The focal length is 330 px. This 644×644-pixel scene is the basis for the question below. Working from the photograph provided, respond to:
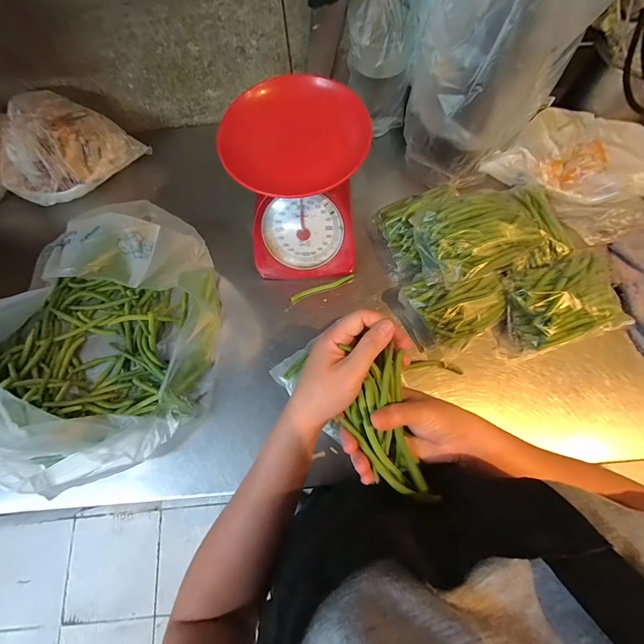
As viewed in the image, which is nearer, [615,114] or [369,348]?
[369,348]

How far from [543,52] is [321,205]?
0.950 feet

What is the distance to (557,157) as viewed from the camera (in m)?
0.467

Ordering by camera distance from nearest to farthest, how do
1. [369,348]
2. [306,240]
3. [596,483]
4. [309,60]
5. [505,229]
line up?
[369,348], [596,483], [505,229], [306,240], [309,60]

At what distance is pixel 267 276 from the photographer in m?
0.471

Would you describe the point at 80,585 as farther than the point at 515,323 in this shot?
Yes

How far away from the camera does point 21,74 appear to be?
502mm

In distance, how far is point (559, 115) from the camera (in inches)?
19.23

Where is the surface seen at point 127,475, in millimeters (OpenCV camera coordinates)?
(-259, 204, 445)

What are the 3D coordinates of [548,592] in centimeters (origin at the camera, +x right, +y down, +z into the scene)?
(11.2, 13.4, 16.6)

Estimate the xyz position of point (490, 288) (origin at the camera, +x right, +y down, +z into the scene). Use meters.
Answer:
(0.212, -0.042, 0.422)

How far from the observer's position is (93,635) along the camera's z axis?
3.530 ft

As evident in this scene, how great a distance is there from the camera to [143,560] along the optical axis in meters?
1.131

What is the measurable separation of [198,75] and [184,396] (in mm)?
489

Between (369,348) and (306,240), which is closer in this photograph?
(369,348)

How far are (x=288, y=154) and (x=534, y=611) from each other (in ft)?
1.275

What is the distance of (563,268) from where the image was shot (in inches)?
15.91

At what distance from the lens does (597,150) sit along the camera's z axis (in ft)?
1.489

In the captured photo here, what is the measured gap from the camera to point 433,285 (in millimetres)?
407

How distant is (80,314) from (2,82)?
1.247 ft

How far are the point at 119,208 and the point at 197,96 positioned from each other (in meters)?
0.336

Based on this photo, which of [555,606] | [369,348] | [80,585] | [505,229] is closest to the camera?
[555,606]

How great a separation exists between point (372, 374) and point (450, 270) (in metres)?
0.181
